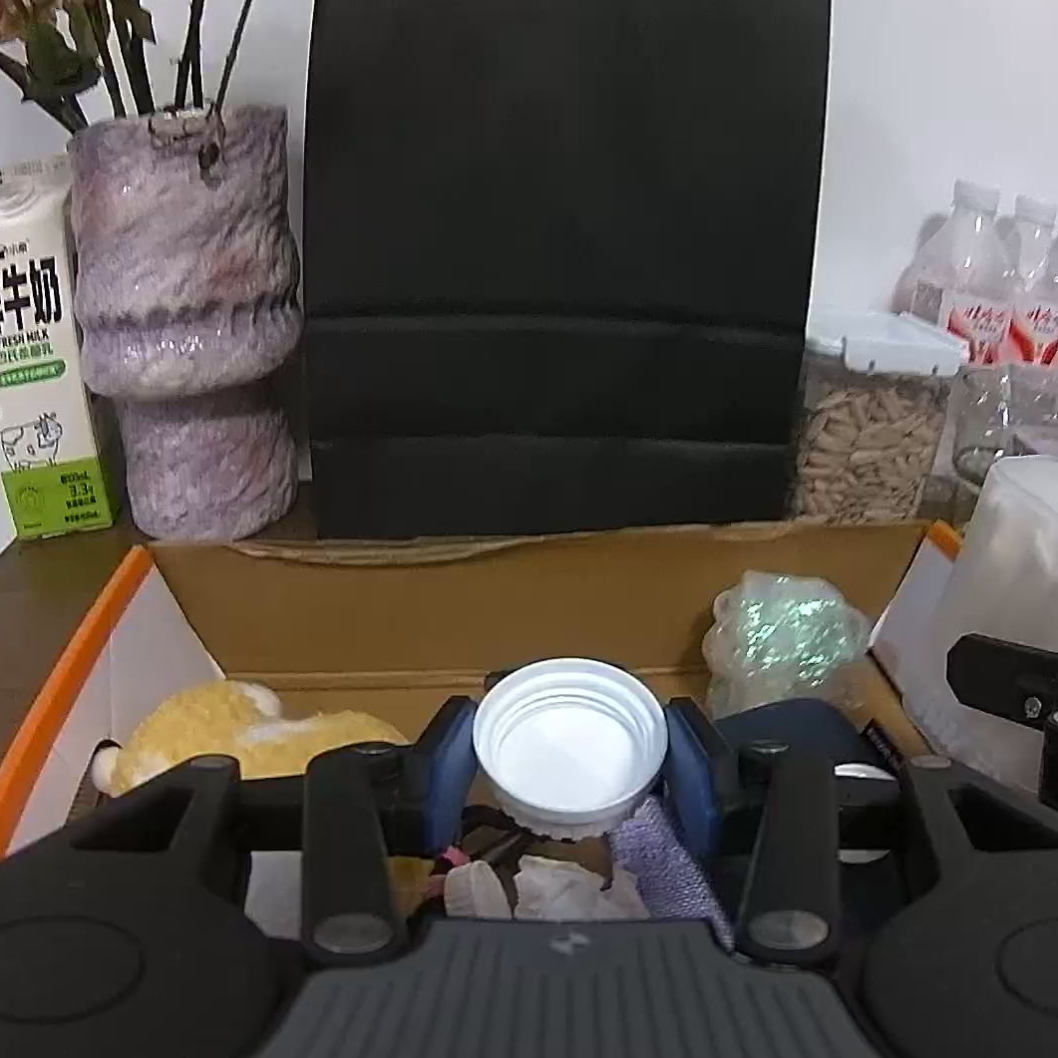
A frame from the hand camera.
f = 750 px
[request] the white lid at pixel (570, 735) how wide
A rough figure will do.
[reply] 4cm
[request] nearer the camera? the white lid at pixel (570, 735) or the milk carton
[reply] the white lid
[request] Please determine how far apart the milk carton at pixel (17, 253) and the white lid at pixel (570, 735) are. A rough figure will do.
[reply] 41cm
